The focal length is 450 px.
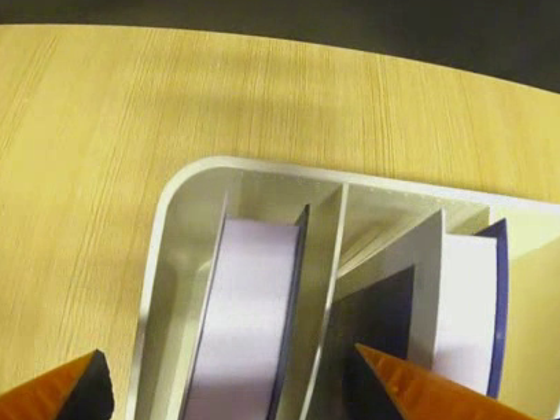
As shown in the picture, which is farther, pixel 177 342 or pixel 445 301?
pixel 177 342

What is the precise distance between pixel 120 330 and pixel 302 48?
1.198ft

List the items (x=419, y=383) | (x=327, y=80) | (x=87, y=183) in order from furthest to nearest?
(x=327, y=80), (x=87, y=183), (x=419, y=383)

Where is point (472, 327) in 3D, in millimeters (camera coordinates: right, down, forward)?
(66, 45, 136)

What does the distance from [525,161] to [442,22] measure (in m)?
0.185

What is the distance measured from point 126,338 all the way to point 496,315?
283 millimetres

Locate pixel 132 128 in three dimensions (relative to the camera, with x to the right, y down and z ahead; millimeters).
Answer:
(-140, -89, 402)

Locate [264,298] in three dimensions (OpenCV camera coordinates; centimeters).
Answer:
(-0.5, 3.4, 14.8)

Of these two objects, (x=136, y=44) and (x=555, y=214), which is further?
(x=136, y=44)

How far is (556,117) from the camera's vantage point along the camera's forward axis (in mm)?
455

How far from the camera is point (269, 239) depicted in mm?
157

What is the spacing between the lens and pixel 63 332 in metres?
0.322

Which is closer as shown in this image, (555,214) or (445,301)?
(445,301)

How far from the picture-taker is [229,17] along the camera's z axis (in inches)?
16.30

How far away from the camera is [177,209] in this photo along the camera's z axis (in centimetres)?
21.1

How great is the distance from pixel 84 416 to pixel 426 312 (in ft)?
0.384

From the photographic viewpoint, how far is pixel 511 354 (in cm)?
26.9

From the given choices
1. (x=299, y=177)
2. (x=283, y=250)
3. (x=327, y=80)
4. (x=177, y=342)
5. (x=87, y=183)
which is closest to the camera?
(x=283, y=250)

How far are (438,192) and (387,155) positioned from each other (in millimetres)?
204

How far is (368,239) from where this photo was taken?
0.275 metres

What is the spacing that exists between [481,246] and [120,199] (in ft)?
1.021

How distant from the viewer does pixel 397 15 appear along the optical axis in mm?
373

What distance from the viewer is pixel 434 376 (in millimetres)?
127
